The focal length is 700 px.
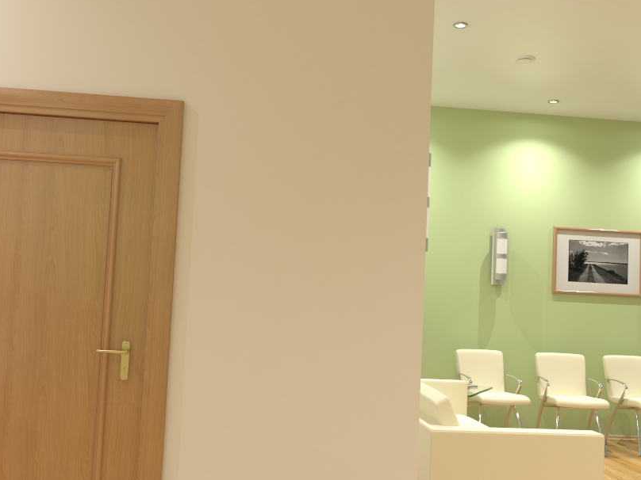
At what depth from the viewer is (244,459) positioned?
2.81 m

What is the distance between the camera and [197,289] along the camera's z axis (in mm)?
2832

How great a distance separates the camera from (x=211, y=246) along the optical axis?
2850 millimetres

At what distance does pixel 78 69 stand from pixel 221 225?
857 mm

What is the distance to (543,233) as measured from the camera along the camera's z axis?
7372mm

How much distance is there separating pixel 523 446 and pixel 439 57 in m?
3.49

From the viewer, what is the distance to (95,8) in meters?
2.86

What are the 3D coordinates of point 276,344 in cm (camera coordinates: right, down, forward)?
(-18, 43, 286)

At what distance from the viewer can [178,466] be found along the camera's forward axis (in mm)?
2773

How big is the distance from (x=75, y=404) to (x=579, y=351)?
588 centimetres

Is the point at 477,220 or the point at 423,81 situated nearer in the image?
the point at 423,81

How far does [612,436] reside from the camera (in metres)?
7.31

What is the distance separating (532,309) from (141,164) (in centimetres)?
542

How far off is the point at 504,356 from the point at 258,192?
503 cm

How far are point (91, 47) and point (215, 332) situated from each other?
1.26m

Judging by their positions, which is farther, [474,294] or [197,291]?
[474,294]

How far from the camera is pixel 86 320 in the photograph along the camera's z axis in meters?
2.78

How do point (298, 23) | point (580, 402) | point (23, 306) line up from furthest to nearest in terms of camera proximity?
point (580, 402) → point (298, 23) → point (23, 306)

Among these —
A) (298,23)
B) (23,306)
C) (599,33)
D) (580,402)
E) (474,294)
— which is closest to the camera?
(23,306)

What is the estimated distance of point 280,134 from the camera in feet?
9.58

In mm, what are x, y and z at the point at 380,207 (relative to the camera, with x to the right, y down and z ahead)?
(250, -134, 2955)

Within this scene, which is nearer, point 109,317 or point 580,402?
point 109,317

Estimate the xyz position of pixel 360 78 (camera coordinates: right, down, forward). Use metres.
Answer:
(0.17, -0.68, 2.98)
